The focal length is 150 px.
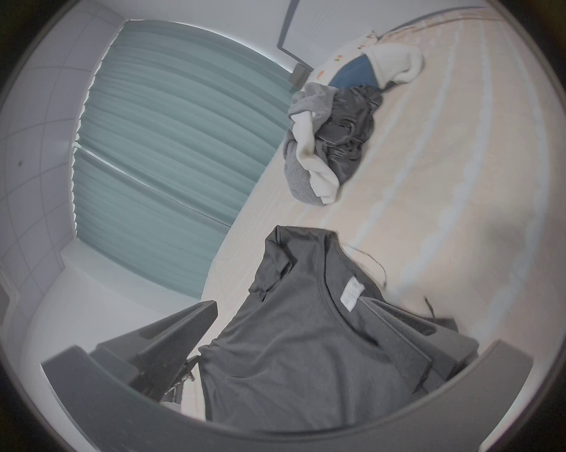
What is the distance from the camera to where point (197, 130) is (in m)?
1.187

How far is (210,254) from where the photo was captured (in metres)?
1.909

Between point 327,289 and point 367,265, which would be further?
point 327,289

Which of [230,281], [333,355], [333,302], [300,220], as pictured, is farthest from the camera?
[230,281]

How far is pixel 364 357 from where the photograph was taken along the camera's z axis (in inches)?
4.00

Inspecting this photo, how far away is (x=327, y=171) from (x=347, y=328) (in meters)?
0.218

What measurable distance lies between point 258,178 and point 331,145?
1.409 m

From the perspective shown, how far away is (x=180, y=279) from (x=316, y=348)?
8.527 feet

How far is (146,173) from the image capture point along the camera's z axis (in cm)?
125.6

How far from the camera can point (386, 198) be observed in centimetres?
16.3

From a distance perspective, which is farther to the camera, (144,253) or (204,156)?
(144,253)

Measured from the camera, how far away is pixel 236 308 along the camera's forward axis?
0.403 m

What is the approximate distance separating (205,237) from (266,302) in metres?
1.761

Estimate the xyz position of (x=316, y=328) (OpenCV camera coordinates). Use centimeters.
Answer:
(4.0, 12.2, 15.9)

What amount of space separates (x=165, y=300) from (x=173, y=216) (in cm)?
147.3

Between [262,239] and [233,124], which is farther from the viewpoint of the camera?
[233,124]

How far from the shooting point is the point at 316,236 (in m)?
0.231

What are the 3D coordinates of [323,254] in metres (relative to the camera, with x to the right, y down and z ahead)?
(0.057, 0.040, 0.208)

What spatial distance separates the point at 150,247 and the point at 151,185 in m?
0.905

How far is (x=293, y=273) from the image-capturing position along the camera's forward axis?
0.239m

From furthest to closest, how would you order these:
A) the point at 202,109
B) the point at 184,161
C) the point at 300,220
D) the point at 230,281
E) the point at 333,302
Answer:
the point at 184,161
the point at 202,109
the point at 230,281
the point at 300,220
the point at 333,302

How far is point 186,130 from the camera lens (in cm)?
116.3

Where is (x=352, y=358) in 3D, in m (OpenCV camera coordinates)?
(0.066, 0.126, 0.109)
